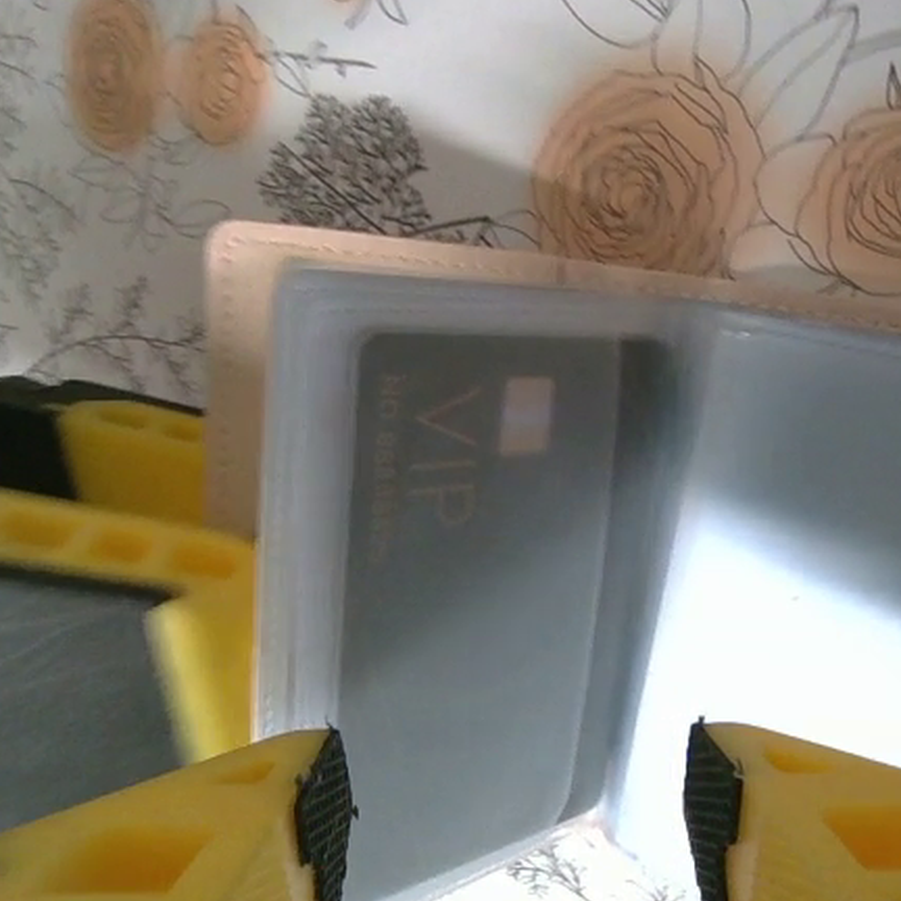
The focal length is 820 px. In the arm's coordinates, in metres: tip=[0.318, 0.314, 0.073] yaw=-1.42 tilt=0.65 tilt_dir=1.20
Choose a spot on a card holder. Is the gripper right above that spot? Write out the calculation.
Card holder: at (881, 547)
Spot straight below the gripper: (697, 619)
Error right in the picture ≈ 0.029 m
Error up in the picture ≈ 0.017 m
Picture right, in the arm's axes = (cos(yaw), sin(yaw)) = (cos(-1.42), sin(-1.42)) = (0.150, -0.989)
Picture up, in the arm's axes = (-sin(yaw), cos(yaw)) = (0.989, 0.150)
Move = error right × picture right + error up × picture up = 0.029 × (0.150, -0.989) + 0.017 × (0.989, 0.150) = (0.021, -0.026) m
Target = tip + move = (0.318, 0.314) + (0.021, -0.026) = (0.339, 0.288) m
Distance to move = √(0.021² + (-0.026)²) = 0.033 m
Lined up (within 0.02 m)? 0.033 ≥ 0.02, so no
